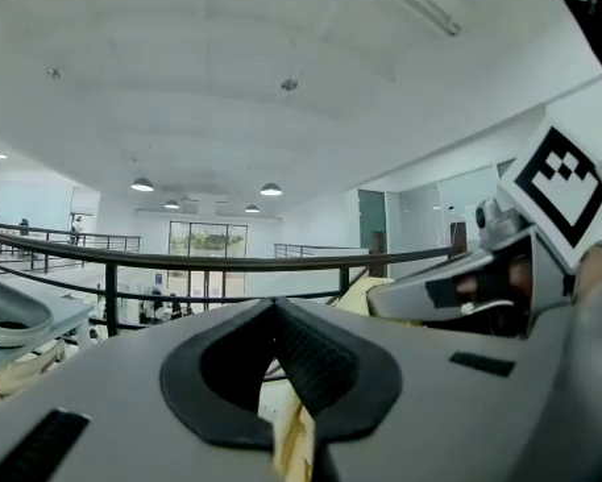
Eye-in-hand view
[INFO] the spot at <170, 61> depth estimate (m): 1.7
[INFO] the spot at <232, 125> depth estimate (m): 3.6
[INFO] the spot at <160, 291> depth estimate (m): 6.3
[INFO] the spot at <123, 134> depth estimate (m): 3.0
